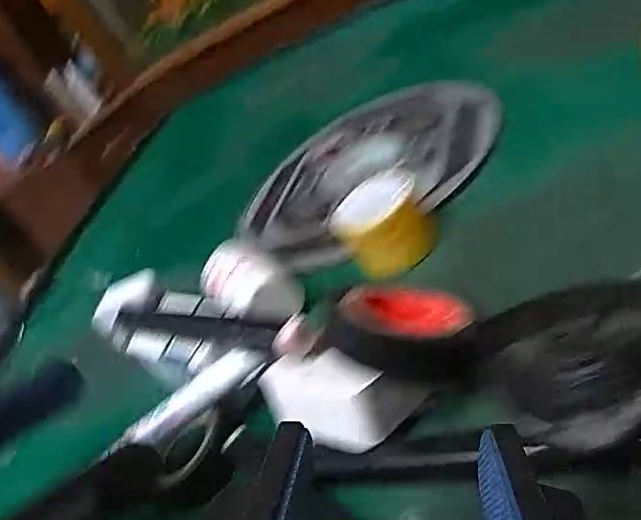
What distance is the point at column 309, row 347 from the camera at?
=> It's about 0.223 meters away.
Out of the point at column 506, row 395 and the point at column 177, row 313, which one is the farther away?
=> It's the point at column 177, row 313.
Compared with the point at column 186, row 343, is the point at column 249, row 155 farther from the camera? Answer yes or no.
=> yes
Depth estimate for the point at column 413, row 311, please.
=> Depth: 0.221 meters.
Depth to the point at column 417, row 208, please.
=> Somewhere near 0.285 meters.
Distance, the point at column 186, row 343 to the point at column 177, row 313?
=> Best guess: 0.021 meters.
